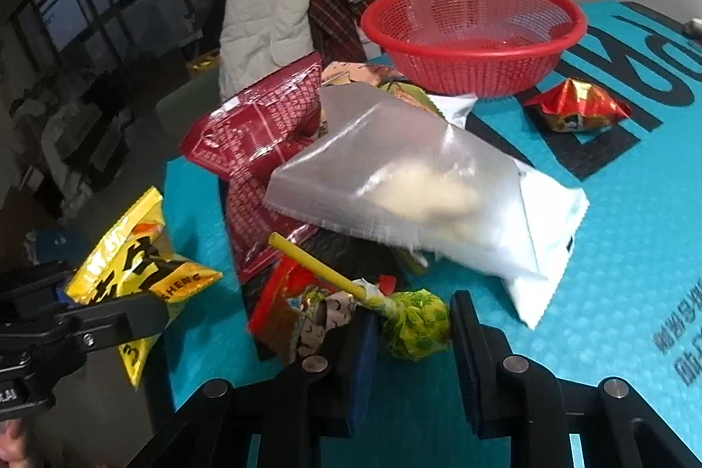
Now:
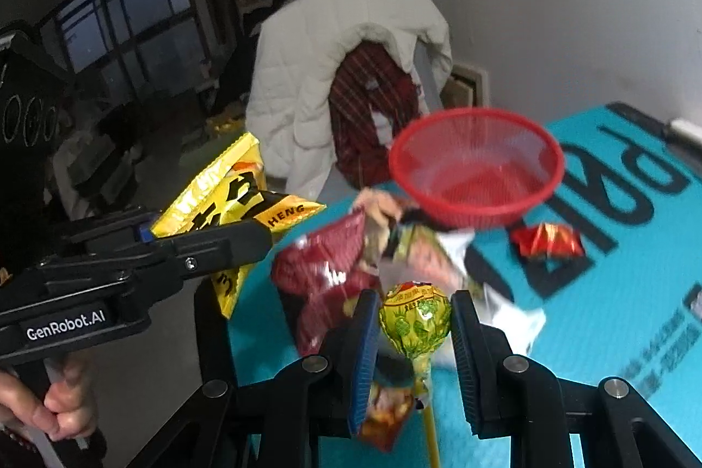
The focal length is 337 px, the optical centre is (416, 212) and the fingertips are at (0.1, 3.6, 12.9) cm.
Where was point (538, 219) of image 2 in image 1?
[560, 82]
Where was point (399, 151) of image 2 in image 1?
[376, 16]
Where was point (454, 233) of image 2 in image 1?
[450, 98]
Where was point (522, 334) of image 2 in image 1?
[559, 223]
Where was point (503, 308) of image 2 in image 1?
[529, 176]
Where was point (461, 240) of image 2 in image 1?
[459, 104]
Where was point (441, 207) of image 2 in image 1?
[430, 57]
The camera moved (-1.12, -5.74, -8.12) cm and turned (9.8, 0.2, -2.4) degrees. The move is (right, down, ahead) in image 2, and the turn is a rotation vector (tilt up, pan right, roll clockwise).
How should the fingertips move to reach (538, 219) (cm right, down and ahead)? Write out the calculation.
In image 1: (560, 82)
Lens distortion: too large to triangulate
Depth ≈ 33.2 cm
Right of the camera ≈ 12.7 cm
Down from the camera ≈ 0.7 cm
From the fingertips = (right, down, depth) − fingertips = (12.7, 0.7, 33.2) − (0.1, 3.6, 12.9) = (12.6, -2.9, 20.3) cm
Would closing now pinch that exact spot? no
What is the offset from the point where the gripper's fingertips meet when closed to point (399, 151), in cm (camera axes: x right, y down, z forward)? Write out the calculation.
In image 1: (376, 16)
Lens distortion: too large to triangulate
Depth ≈ 34.7 cm
Right of the camera = (x − centre x) × depth / focal length = (399 − 416) × 34.7 / 337 = -1.8 cm
Down from the camera = (y − centre y) × depth / focal length = (151 − 212) × 34.7 / 337 = -6.3 cm
From the fingertips = (right, down, depth) − fingertips = (-1.8, -6.3, 34.7) − (0.1, 3.6, 12.9) = (-1.9, -9.9, 21.8) cm
Would closing now pinch that exact spot? no
